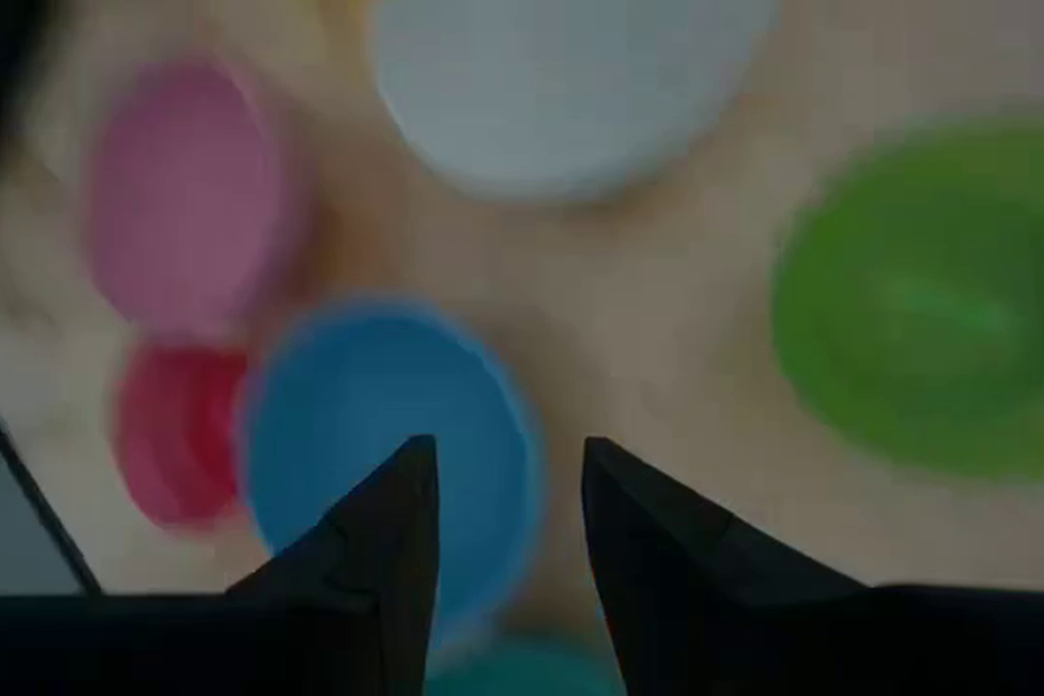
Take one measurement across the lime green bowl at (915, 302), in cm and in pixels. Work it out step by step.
Physical size ≈ 12.4 cm
Edge pixels: (916, 134), (916, 463)
Apparent size = 463 − 134 = 329 px
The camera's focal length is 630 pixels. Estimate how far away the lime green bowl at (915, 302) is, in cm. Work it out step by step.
Depth = focal length × physical size ÷ apparent size = 630 × 12.4 ÷ 329 = 23.7 cm
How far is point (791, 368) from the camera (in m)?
0.24
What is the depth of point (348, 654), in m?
0.05
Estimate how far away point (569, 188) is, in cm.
29.1
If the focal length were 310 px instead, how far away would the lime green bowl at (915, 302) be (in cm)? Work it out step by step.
Depth = focal length × physical size ÷ apparent size = 310 × 12.4 ÷ 329 = 11.7 cm
